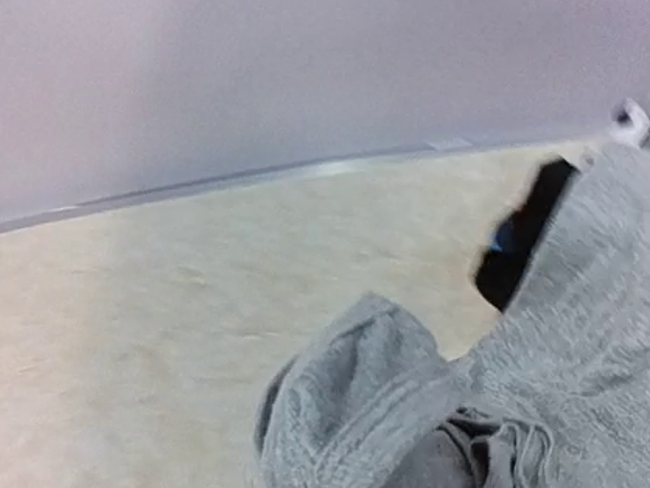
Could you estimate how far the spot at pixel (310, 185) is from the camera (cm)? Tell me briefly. It's roughly 59.7 cm from the lens.
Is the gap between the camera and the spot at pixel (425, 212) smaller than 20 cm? No
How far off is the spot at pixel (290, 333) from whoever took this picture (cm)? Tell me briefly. Somewhere near 50.3 cm.
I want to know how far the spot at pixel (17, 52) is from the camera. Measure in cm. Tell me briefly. Its depth is about 46.2 cm.
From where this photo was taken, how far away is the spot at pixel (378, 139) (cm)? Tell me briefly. I'd estimate 58.9 cm.
